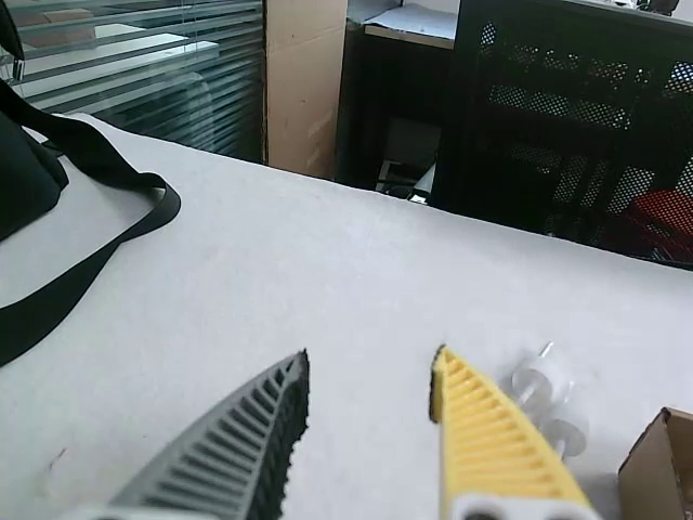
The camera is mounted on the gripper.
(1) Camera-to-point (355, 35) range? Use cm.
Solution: 144.7 cm
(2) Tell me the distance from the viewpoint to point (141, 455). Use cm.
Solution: 23.0 cm
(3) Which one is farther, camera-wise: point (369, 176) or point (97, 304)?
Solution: point (369, 176)
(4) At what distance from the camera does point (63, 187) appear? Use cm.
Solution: 40.5 cm
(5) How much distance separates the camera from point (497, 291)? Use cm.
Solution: 37.2 cm
